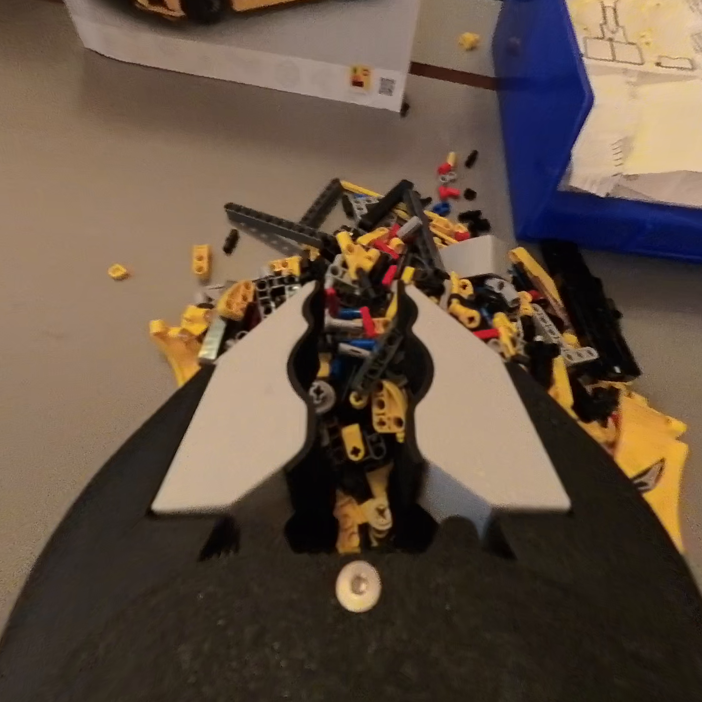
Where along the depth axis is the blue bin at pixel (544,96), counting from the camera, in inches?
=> 8.4 in
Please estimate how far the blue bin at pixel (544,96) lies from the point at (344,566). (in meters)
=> 0.272 m
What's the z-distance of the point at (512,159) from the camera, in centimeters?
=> 26.9 cm
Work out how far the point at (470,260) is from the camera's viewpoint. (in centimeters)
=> 20.5 cm
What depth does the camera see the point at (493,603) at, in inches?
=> 1.9 in
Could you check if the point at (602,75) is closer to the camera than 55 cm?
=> yes
